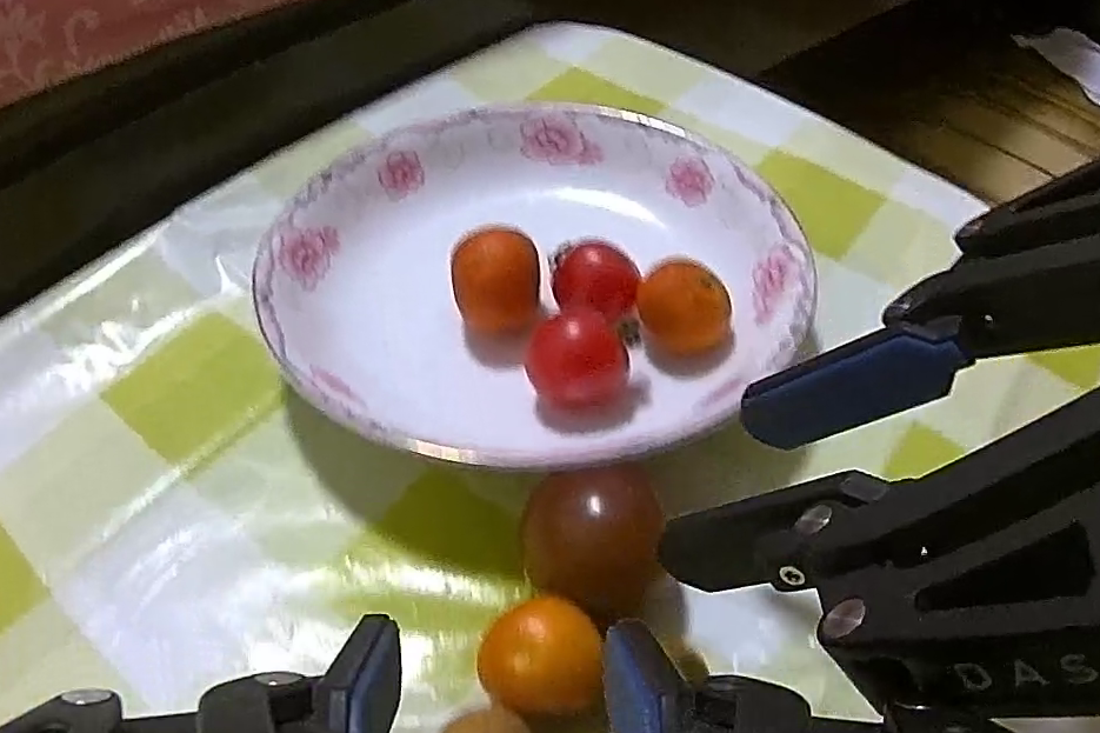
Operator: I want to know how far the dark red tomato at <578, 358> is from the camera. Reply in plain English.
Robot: The dark red tomato at <578, 358> sits about 0.250m away.
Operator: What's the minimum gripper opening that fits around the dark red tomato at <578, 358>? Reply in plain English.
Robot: 0.030m or so.
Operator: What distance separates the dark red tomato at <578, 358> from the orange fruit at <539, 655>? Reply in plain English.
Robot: approx 0.093m
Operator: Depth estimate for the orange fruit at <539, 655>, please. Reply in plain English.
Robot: The orange fruit at <539, 655> sits about 0.193m away.
